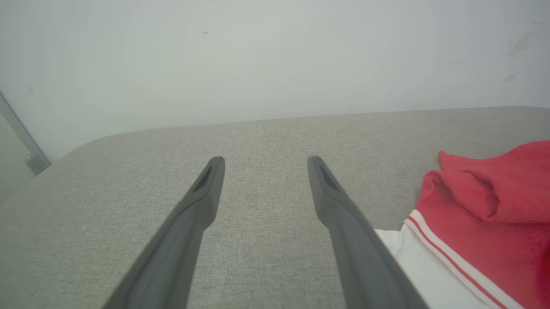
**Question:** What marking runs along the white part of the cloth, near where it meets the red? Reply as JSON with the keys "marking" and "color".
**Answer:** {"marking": "thin stripe", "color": "red"}

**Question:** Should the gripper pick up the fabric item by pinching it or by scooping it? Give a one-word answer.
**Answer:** Pinching

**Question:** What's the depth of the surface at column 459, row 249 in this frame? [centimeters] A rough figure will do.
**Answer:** 17 centimeters

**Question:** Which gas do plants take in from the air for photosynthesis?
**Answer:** Carbon dioxide

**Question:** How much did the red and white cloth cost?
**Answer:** The photo can't tell me what the cloth cost.

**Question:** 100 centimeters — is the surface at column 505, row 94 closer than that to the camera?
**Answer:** Yep

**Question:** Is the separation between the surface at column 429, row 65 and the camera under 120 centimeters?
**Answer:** Yep

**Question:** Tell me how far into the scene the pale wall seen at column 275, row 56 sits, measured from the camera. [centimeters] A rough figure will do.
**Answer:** 53 centimeters

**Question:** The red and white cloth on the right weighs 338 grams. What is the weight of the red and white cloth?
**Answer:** 338 grams

